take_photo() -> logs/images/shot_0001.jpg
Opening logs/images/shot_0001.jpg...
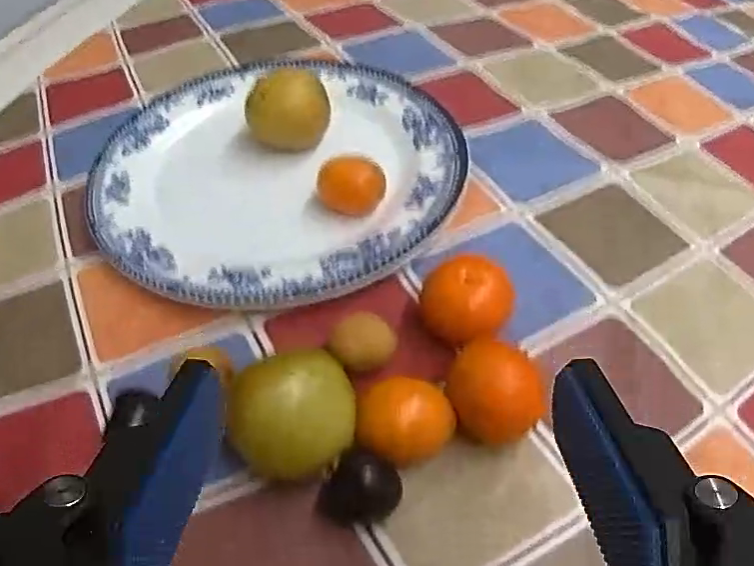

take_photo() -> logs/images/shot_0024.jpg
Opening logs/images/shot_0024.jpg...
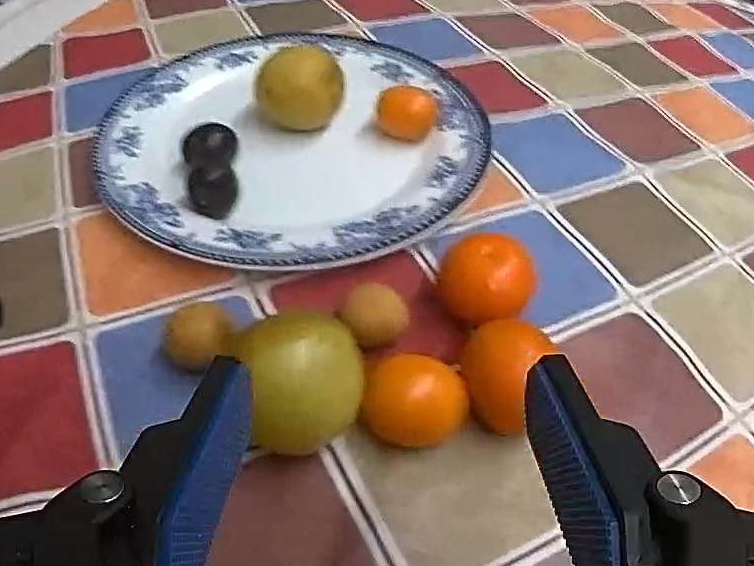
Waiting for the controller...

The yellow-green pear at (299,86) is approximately 51 millimeters in width.
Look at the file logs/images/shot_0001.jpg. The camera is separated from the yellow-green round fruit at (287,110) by 337 millimeters.
